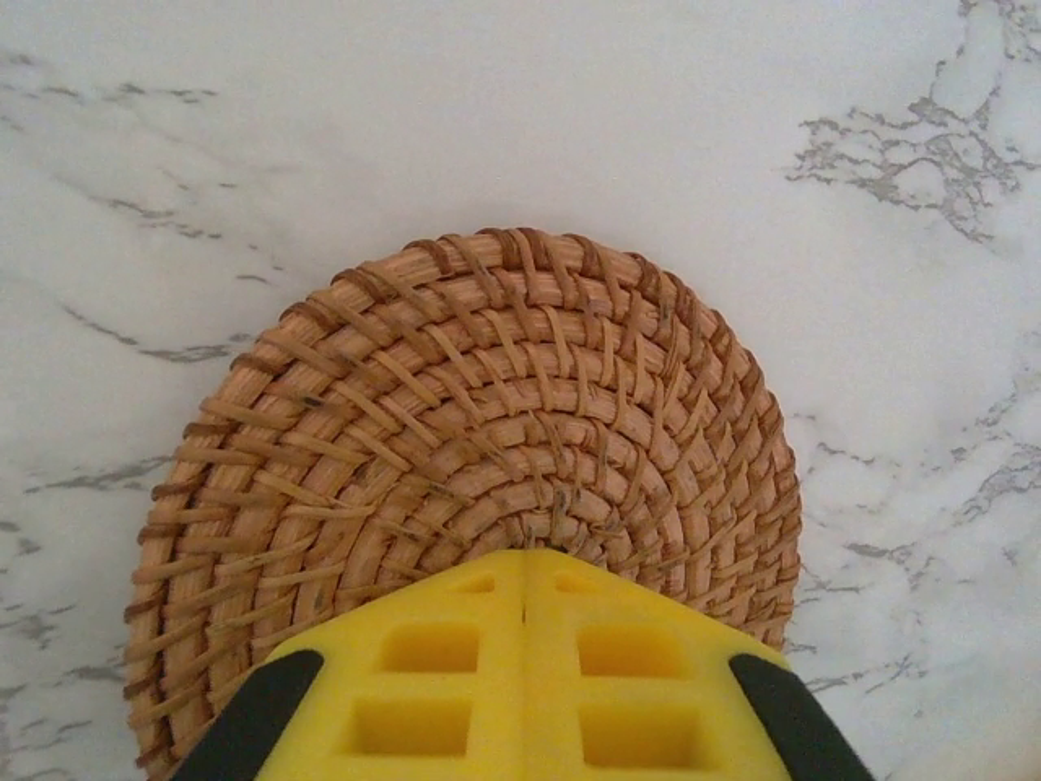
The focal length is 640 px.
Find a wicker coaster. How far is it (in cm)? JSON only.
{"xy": [496, 389], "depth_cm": 8.8}
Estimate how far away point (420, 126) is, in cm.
8.5
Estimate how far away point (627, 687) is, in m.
0.060
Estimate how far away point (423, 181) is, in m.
0.086
